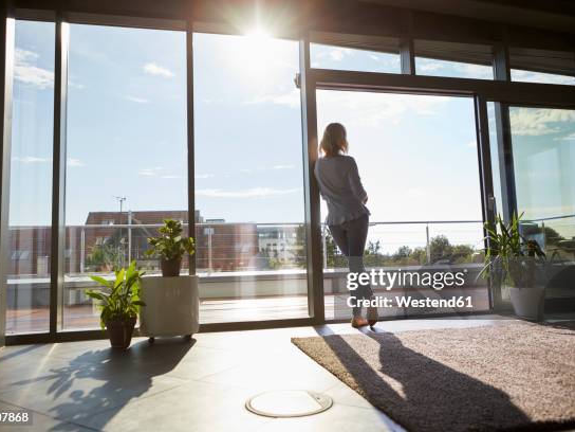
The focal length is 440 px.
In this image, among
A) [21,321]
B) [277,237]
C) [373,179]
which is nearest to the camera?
[21,321]

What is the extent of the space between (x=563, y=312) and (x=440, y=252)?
1.29 metres

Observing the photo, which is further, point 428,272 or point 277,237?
point 428,272

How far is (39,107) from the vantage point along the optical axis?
9.99 feet

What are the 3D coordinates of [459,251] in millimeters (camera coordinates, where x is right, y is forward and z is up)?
(1765, 4561, -364)

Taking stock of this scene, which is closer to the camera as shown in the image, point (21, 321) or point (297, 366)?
point (297, 366)

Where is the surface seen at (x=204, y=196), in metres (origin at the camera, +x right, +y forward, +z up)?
(-0.64, 3.36, 0.15)

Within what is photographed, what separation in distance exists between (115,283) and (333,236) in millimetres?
1552

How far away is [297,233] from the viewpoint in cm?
356

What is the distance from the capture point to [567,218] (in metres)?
4.01

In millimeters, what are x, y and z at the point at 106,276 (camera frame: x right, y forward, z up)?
(-1321, 3159, -443)

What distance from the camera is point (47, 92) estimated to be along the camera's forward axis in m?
3.08

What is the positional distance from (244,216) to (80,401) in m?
2.02

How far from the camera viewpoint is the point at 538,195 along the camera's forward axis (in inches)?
157

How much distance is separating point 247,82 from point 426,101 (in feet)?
5.73

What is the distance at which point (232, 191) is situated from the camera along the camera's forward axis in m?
3.44

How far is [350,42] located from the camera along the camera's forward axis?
12.4ft

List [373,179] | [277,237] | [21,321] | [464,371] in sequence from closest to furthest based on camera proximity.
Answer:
[464,371] < [21,321] < [277,237] < [373,179]

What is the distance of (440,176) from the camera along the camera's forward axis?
14.4 feet

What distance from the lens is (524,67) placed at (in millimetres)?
4190

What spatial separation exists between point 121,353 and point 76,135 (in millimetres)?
1636

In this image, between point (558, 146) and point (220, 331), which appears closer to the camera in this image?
point (220, 331)

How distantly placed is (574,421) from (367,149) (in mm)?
3003
